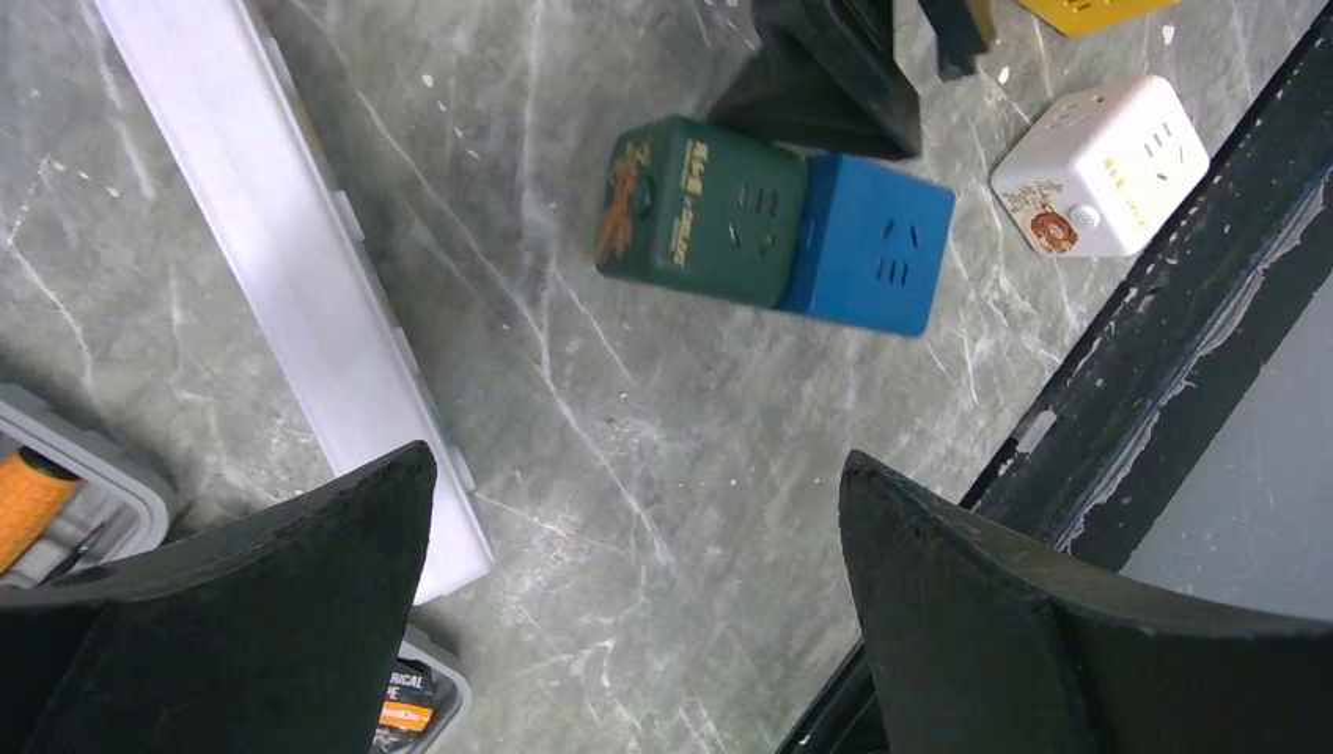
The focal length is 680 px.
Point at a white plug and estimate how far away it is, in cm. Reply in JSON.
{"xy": [1104, 168], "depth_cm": 28.0}
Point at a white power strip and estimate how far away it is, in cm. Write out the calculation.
Position in the image: (197, 46)
Edge pixels: (251, 307), (362, 251)
Apparent span = √((362 - 251)² + (307 - 251)²) = 124 px
Physical span ≈ 3.1 cm
Distance = focal length · physical span / apparent span = 680 · 3.1 / 124 = 17.0 cm
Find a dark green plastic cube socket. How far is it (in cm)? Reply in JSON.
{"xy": [706, 187], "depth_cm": 22.7}
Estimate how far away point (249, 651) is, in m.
0.082
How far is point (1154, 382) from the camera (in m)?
0.388
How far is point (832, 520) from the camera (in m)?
0.339
